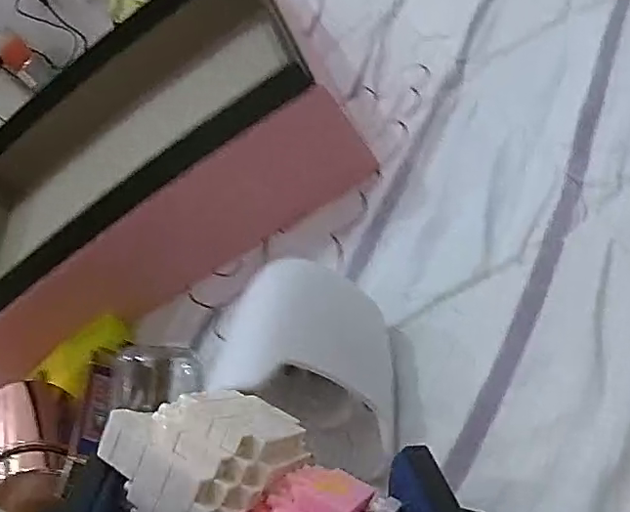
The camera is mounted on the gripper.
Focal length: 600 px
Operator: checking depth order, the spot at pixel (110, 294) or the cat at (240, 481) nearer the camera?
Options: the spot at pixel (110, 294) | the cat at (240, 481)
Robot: the cat at (240, 481)
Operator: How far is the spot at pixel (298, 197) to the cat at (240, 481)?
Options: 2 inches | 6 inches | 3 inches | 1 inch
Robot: 6 inches
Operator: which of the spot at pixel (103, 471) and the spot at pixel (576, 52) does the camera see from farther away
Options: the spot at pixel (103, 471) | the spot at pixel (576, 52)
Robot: the spot at pixel (576, 52)
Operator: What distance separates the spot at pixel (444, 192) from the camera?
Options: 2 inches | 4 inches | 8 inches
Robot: 8 inches
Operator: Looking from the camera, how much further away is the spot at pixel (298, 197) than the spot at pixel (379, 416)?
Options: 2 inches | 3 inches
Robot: 3 inches
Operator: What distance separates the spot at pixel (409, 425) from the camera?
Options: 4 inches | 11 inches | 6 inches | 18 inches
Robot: 6 inches
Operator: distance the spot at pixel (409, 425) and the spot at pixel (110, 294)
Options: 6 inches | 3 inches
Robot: 6 inches
